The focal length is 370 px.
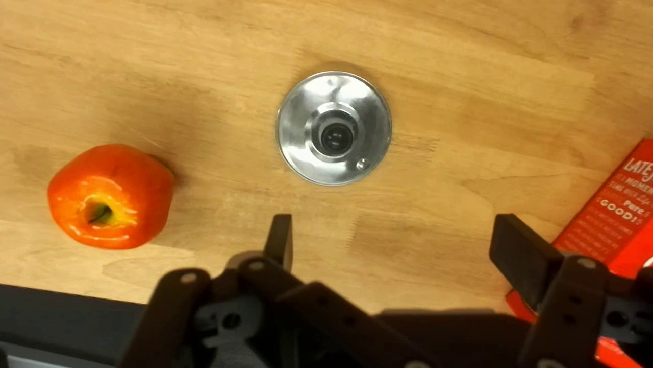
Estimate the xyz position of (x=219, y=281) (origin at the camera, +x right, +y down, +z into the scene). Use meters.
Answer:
(-0.032, 0.029, 0.113)

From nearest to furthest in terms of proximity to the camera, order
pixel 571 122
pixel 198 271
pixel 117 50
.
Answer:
pixel 198 271, pixel 117 50, pixel 571 122

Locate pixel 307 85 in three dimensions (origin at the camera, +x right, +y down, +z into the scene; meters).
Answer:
(-0.016, -0.080, 0.297)

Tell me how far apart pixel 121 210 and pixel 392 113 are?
22.0 cm

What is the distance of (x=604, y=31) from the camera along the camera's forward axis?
0.298m

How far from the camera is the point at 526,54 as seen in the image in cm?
30.3

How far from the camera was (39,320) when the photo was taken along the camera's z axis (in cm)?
79.7

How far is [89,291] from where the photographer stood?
0.376 meters

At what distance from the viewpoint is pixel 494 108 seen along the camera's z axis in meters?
0.318

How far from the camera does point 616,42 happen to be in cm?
30.2

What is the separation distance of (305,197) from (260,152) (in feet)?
0.190

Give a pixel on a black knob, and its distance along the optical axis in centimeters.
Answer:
(334, 128), 30.5 centimeters

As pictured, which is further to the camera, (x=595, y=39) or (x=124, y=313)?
(x=124, y=313)

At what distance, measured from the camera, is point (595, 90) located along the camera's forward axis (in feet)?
1.036

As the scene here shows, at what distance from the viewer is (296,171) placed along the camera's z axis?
324mm

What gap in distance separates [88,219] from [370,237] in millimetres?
232

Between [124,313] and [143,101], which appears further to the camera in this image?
[124,313]

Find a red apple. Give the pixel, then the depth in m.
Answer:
[111,198], 0.253 m

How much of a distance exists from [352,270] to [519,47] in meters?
0.246
